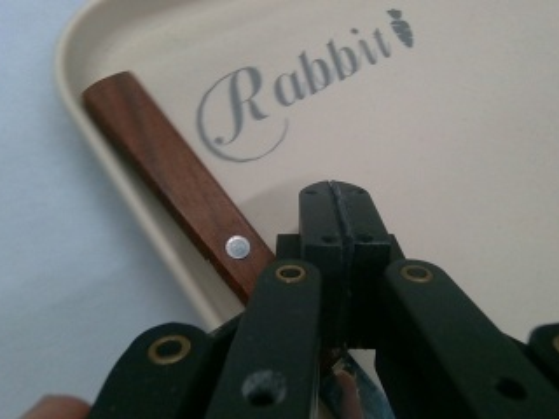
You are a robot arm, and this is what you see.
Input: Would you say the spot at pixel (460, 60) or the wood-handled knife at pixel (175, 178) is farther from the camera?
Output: the spot at pixel (460, 60)
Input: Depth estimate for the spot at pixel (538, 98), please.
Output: 152 mm
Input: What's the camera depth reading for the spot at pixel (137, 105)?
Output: 107 mm
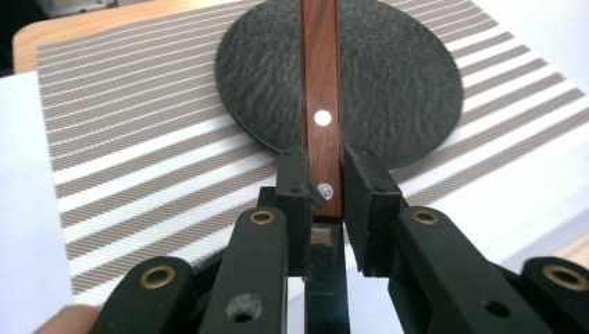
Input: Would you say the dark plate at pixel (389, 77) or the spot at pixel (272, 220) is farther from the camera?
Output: the dark plate at pixel (389, 77)
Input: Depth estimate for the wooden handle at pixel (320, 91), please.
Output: 103 mm
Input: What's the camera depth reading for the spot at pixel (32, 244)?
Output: 189 mm
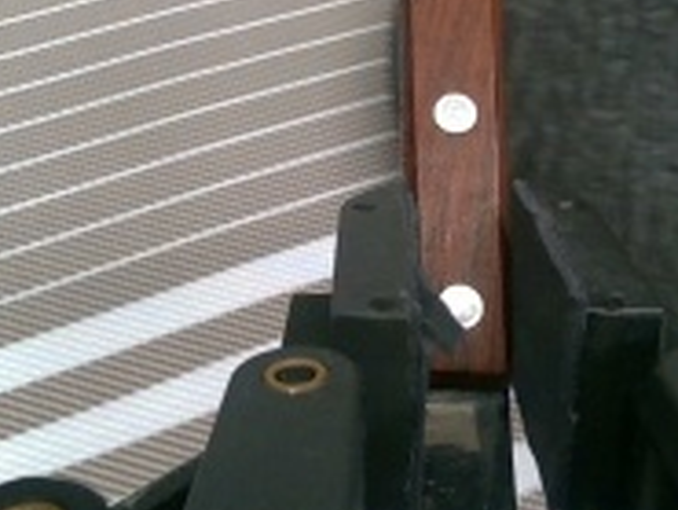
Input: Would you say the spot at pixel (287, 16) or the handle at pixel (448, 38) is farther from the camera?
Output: the spot at pixel (287, 16)
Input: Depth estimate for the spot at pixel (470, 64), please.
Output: 105 mm
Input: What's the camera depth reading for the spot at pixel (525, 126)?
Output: 215 mm
